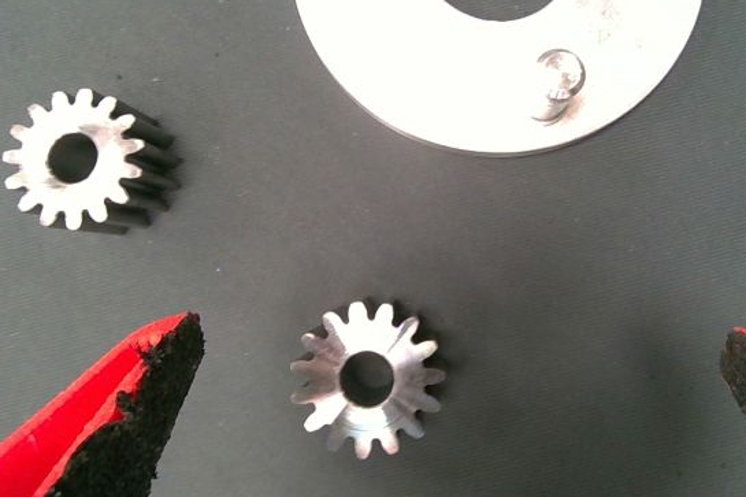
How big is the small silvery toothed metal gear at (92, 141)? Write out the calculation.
Real size ≈ 4.0 cm
Endpoints: (86, 229), (96, 94)
Size in pixels = sqrt((96 - 86)^2 + (229 - 94)^2) = 135 px
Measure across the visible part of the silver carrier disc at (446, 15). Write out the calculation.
Real size ≈ 13.0 cm
Endpoints: (301, 15), (697, 15)
Size in pixels = 697 - 301 = 396 px
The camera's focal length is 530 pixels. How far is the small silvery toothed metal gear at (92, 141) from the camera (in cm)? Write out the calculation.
Depth = focal length * real size / size in pixels = 530 * 4.0 / 135 = 15.7 cm
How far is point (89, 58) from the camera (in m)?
0.182
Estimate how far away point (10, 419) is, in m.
0.168
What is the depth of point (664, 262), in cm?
16.6
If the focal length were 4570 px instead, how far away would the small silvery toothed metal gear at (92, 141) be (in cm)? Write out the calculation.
Depth = focal length * real size / size in pixels = 4570 * 4.0 / 135 = 135.4 cm
